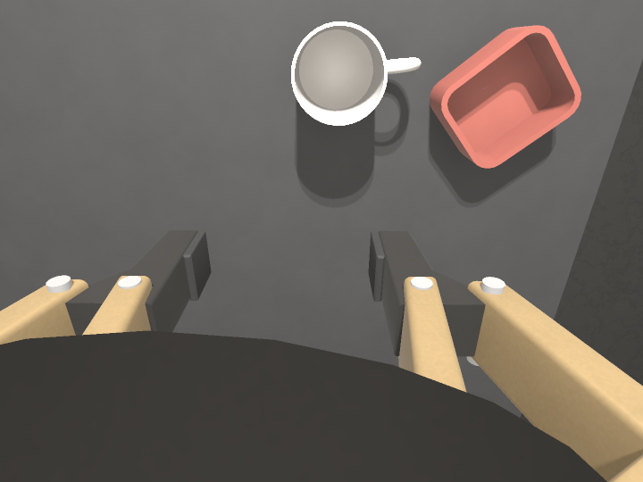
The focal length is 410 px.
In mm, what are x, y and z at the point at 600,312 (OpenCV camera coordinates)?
(1096, 282, 1616)

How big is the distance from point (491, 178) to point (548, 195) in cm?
7.6

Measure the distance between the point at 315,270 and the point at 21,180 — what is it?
371 mm

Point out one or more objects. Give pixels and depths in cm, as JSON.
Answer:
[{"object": "mug", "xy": [342, 72], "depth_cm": 43.7}, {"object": "tray", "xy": [506, 95], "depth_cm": 44.8}]

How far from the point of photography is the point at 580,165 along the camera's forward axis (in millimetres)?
485

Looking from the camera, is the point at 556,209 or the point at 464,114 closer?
the point at 464,114

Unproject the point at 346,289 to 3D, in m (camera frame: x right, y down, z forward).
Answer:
(0.033, 0.066, 0.557)

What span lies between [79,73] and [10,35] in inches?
2.83

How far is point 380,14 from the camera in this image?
418 millimetres

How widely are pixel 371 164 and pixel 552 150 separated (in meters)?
0.21

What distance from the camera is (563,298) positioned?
1.59 metres

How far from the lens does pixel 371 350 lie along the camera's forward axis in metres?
0.60

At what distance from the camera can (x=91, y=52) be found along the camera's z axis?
0.43 meters

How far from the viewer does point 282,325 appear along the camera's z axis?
0.58 metres

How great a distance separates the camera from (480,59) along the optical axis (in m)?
0.40

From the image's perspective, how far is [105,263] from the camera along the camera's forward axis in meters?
0.54

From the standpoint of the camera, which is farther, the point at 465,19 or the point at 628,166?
the point at 628,166

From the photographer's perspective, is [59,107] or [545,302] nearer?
[59,107]
